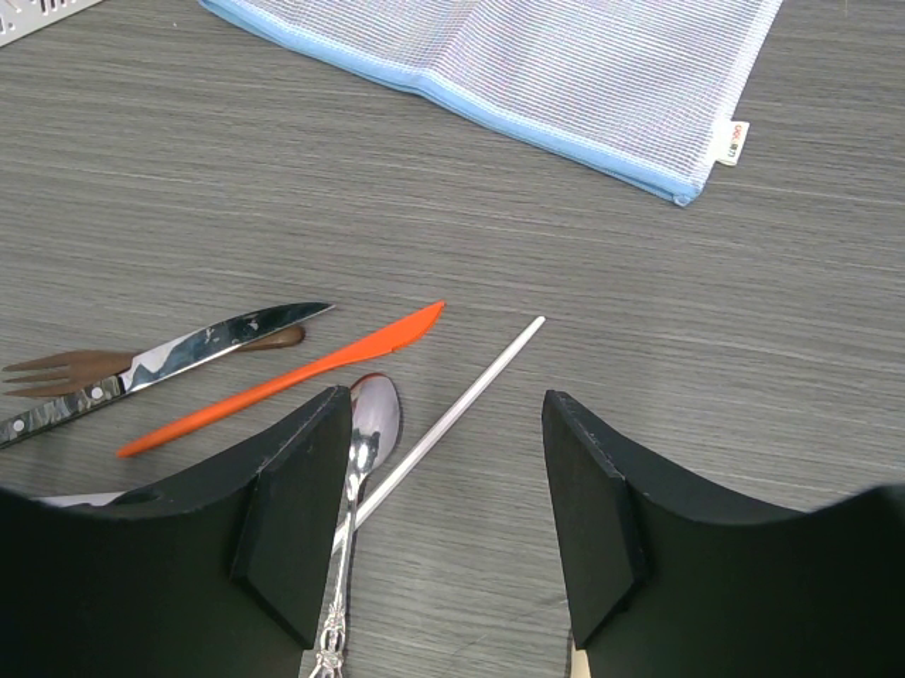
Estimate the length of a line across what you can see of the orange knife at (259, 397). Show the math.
Actual size ≈ 17.6 cm
Endpoints: (132, 455), (438, 316)
Size in pixels = √((438 − 132)² + (455 − 316)²) = 336 px
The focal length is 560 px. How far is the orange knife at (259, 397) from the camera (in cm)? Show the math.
Distance from the camera = focal length × actual size ÷ size in pixels = 560 × 17.6 ÷ 336 = 29.3 cm
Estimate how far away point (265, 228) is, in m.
0.312
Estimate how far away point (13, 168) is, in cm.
33.2
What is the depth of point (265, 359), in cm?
29.6
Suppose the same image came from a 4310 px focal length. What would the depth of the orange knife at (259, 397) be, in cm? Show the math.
Distance from the camera = focal length × actual size ÷ size in pixels = 4310 × 17.6 ÷ 336 = 225.8 cm
